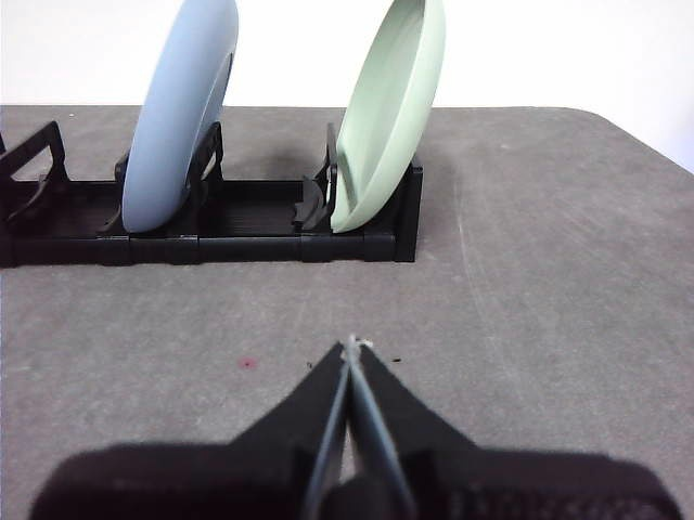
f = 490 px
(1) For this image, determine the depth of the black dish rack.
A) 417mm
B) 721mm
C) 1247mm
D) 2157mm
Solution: A) 417mm
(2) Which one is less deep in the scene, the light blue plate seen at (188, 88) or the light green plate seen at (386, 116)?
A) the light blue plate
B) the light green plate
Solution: A) the light blue plate
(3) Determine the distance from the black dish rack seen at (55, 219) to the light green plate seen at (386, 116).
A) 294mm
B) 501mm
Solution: A) 294mm
